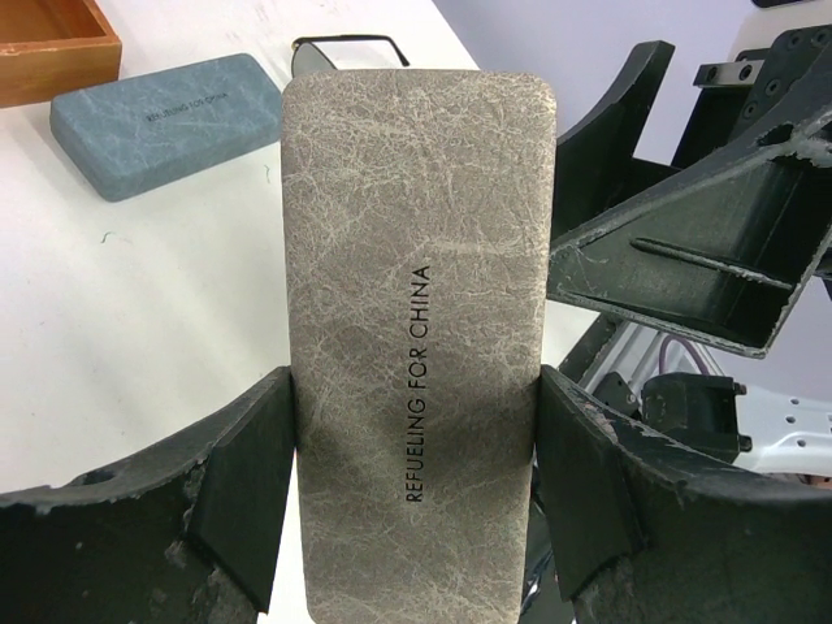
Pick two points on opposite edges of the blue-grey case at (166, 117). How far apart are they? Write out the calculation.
Real span ≈ 7.6 cm
Opposite edges: (156, 71), (181, 177)
Apparent span = √((181 - 156)² + (177 - 71)²) = 109 px
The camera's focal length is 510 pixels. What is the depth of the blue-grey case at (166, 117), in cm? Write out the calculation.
Depth = focal length × real span / apparent span = 510 × 7.6 / 109 = 35.6 cm
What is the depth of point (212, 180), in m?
0.39
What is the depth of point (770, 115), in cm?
14.5
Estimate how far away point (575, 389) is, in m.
0.12
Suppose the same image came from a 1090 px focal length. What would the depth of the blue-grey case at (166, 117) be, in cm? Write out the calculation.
Depth = focal length × real span / apparent span = 1090 × 7.6 / 109 = 76.0 cm
